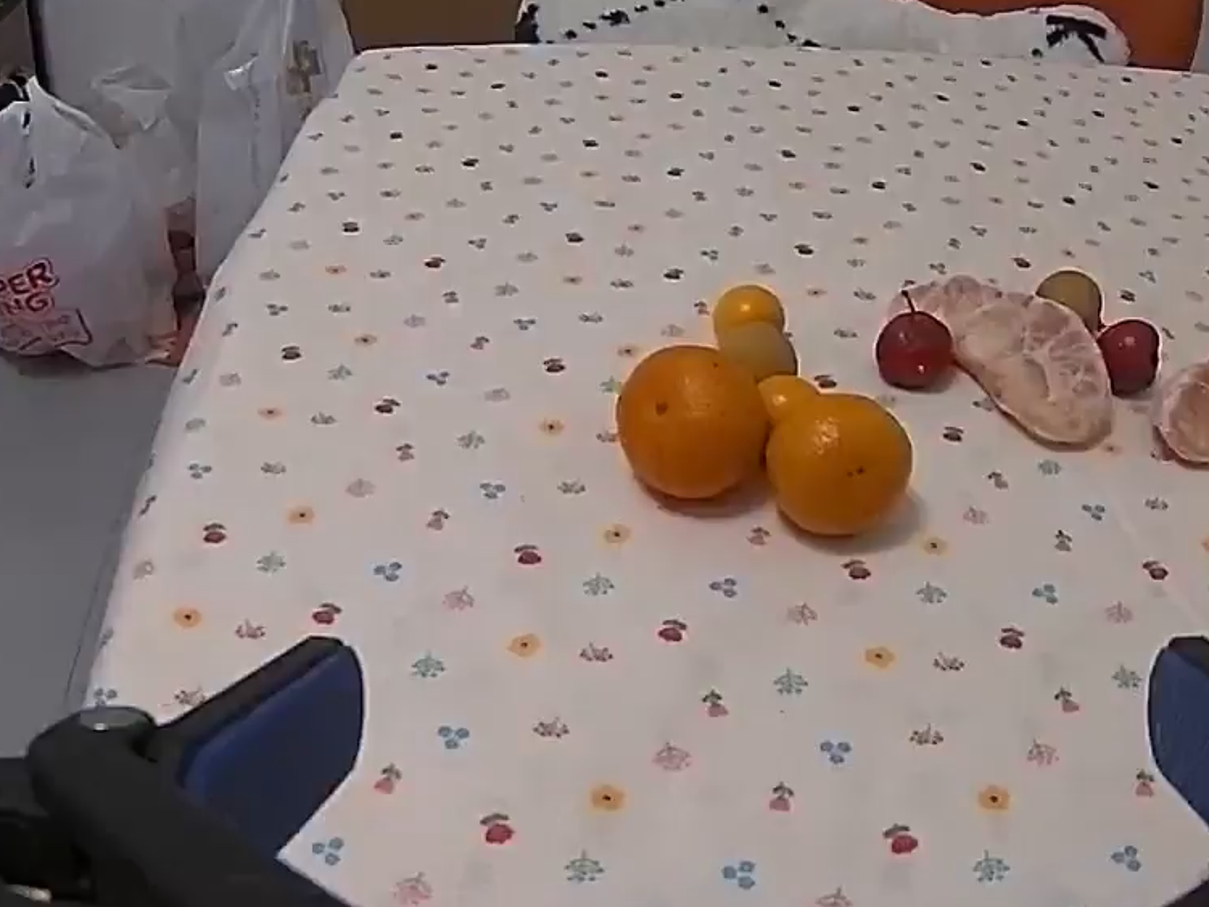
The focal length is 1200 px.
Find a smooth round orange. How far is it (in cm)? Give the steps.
Position in the image: (691, 424)
Endpoints: (658, 352), (722, 491)
Size in pixels = √((722 - 658)² + (491 - 352)²) = 153 px
Actual size ≈ 4.2 cm
Distance = focal length × actual size / size in pixels = 1200 × 4.2 / 153 = 32.9 cm
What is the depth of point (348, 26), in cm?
165.9
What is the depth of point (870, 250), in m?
0.470
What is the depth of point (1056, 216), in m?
0.513
